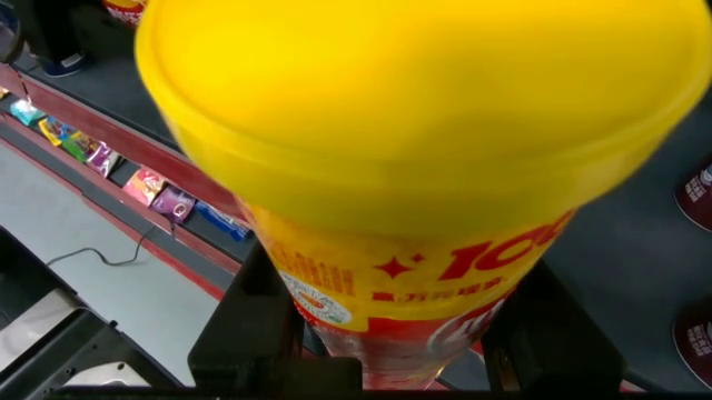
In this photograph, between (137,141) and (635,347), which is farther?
(137,141)

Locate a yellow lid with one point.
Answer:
(412, 122)

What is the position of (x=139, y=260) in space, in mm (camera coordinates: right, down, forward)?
(-804, 221, 1381)

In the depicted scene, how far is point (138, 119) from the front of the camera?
0.43 meters

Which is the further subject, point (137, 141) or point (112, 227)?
point (112, 227)

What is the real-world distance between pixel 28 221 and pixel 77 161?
34.07 inches

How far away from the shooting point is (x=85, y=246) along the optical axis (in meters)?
1.46

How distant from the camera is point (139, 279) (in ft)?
4.40

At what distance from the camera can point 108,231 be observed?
1476mm

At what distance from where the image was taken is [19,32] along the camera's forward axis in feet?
1.43

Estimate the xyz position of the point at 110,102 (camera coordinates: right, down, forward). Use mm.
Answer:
(-302, -125, 455)

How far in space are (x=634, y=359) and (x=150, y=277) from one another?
144.6cm

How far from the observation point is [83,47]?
51.0 centimetres

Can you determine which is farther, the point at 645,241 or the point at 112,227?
the point at 112,227

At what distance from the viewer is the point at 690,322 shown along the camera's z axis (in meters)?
0.23

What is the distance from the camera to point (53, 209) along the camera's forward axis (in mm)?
1574

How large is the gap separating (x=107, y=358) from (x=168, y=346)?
879 millimetres

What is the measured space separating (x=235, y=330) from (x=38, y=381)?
499 millimetres
